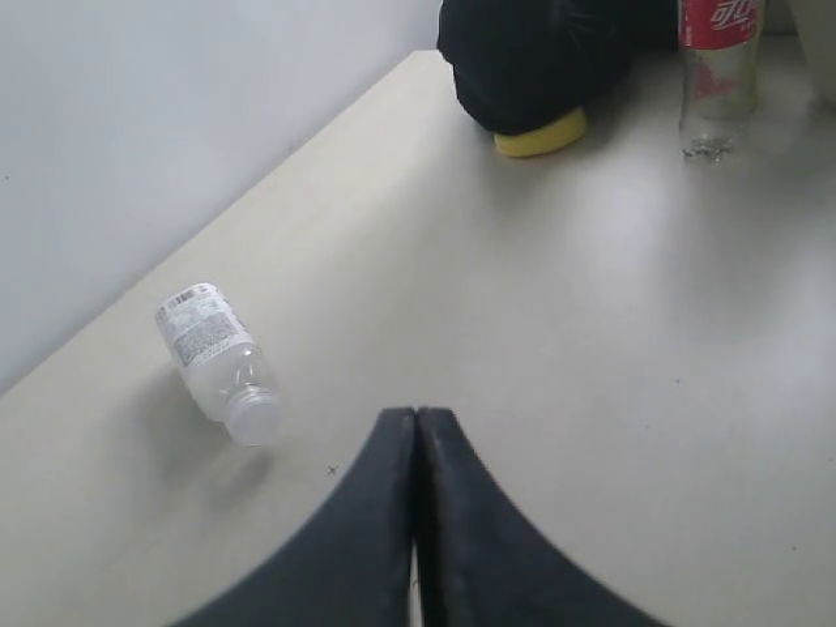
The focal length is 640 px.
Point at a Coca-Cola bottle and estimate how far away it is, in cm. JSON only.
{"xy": [719, 29], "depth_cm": 55.2}
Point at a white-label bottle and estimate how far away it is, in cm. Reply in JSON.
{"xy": [227, 375], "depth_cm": 49.3}
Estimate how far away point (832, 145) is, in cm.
59.4
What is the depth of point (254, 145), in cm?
85.5
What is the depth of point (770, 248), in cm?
51.4
